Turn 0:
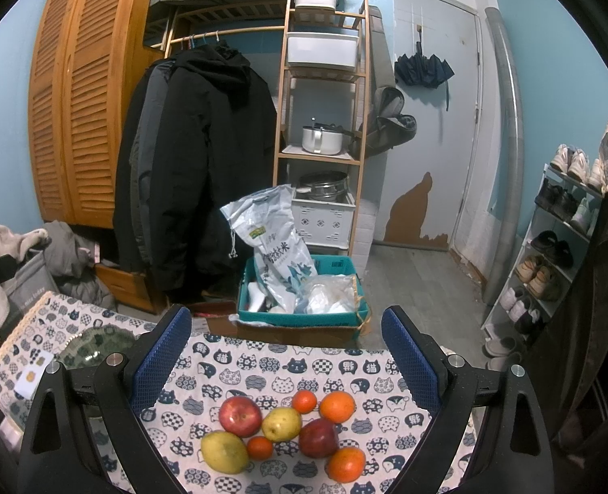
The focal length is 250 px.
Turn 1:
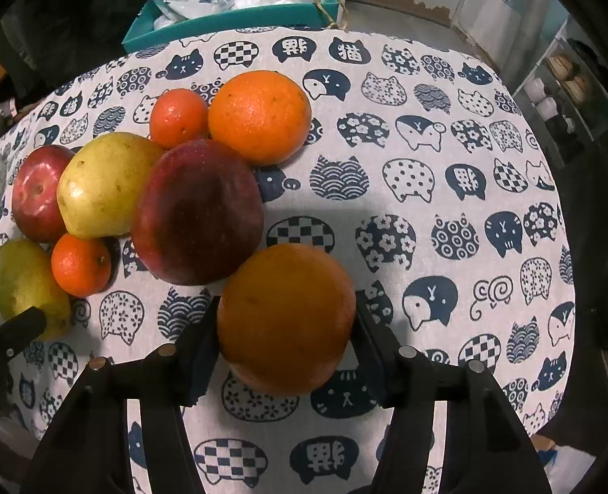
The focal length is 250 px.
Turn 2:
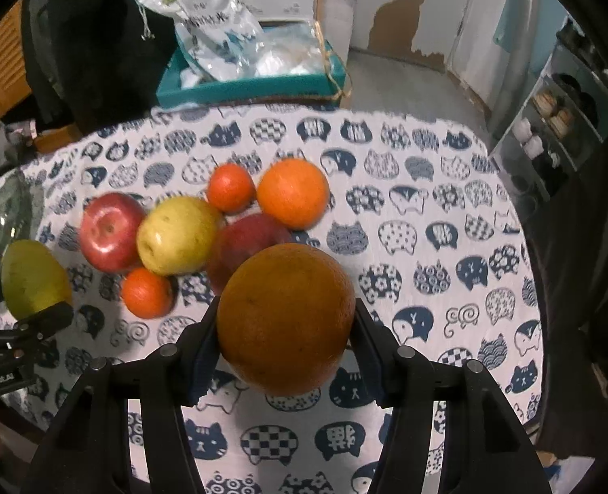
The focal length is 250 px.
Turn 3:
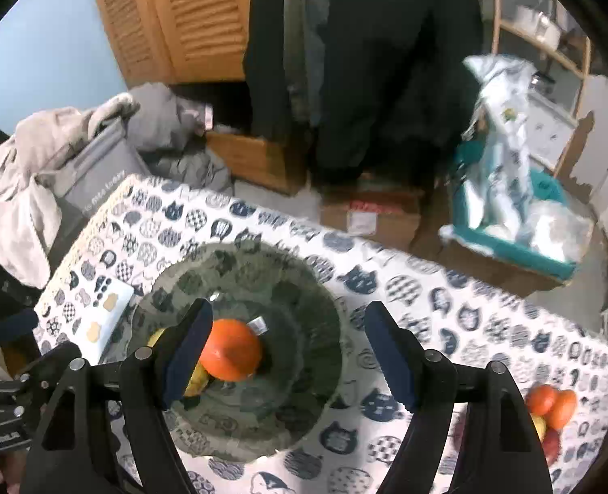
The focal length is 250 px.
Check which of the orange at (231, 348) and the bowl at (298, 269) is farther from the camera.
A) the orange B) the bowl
B)
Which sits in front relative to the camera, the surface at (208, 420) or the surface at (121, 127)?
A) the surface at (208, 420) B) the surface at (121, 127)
A)
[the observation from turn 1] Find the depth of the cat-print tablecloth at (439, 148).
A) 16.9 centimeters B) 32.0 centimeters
A)
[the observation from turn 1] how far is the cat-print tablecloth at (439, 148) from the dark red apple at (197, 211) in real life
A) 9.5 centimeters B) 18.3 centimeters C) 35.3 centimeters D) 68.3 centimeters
B)
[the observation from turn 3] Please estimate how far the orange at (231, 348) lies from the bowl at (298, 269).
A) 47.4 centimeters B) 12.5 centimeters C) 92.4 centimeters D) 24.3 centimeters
B)
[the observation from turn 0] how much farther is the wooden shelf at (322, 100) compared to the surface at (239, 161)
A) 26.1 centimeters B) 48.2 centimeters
A)
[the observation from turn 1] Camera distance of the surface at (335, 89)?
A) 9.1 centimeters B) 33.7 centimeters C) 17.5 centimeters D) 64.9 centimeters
C)
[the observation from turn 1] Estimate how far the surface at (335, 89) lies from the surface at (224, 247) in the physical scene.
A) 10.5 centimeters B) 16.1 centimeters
B)
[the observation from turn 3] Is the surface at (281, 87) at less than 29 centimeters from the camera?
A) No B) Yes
A)
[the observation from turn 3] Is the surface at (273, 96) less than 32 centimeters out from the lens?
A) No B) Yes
A)
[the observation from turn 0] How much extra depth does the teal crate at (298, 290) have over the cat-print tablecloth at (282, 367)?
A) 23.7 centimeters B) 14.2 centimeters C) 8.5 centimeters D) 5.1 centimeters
A)
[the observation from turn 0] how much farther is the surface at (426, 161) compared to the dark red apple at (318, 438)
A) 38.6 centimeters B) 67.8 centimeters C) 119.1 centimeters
C)
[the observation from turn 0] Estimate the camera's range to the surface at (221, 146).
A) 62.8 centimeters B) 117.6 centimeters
A)
